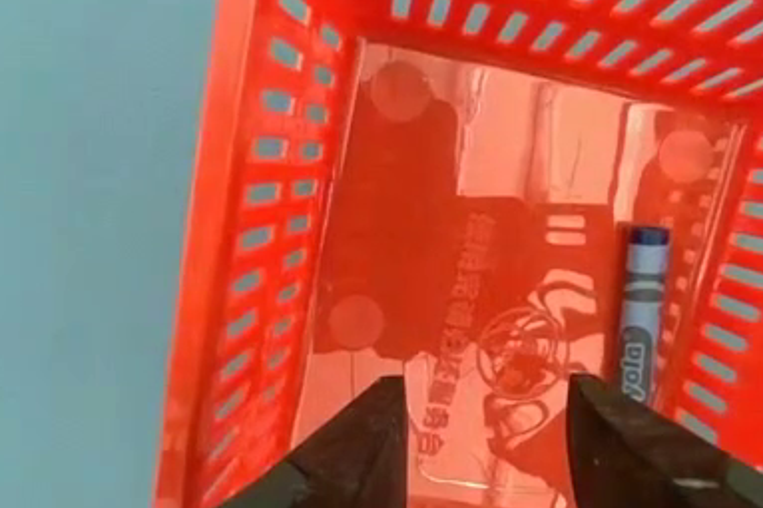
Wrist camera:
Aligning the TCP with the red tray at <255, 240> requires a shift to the left.
